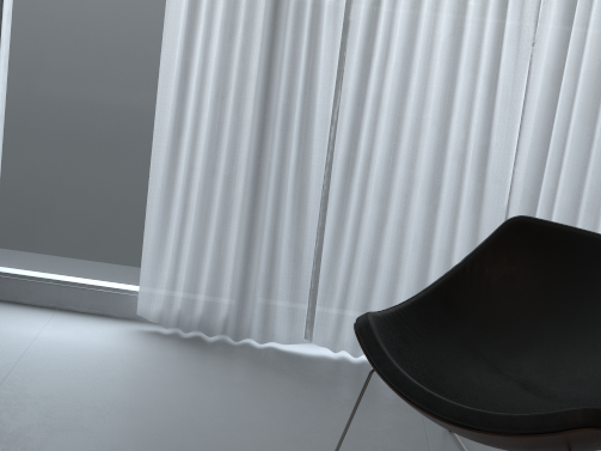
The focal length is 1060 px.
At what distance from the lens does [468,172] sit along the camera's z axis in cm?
367

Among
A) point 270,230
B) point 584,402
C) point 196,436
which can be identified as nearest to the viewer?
point 584,402

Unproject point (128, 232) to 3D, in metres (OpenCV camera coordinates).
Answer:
(-0.63, 0.03, 3.85)

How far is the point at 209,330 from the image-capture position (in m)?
3.78

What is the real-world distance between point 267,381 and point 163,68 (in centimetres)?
110

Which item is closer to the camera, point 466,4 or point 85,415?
point 85,415

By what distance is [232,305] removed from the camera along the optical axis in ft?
12.5

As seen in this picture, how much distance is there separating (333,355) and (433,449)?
0.68 metres

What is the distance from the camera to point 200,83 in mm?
3568

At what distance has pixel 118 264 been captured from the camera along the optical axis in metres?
3.88

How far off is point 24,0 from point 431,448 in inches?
79.8

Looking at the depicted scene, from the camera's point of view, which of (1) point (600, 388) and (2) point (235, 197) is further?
(2) point (235, 197)

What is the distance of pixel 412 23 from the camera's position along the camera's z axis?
3.48 meters

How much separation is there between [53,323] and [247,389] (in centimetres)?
78

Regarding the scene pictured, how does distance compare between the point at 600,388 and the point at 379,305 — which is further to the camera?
the point at 379,305

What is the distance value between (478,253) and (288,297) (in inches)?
31.9

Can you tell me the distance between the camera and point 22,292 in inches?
152

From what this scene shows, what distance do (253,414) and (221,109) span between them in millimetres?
1018

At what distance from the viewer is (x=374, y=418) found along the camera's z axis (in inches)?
133

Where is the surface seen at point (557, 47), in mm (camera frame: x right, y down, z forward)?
(832, -583, 3518)

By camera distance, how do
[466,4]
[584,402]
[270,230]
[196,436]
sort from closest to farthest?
[584,402]
[196,436]
[466,4]
[270,230]

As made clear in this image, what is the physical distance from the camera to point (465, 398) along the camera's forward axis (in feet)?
9.40

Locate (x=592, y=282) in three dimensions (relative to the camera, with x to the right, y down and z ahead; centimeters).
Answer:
(81, 15, 310)
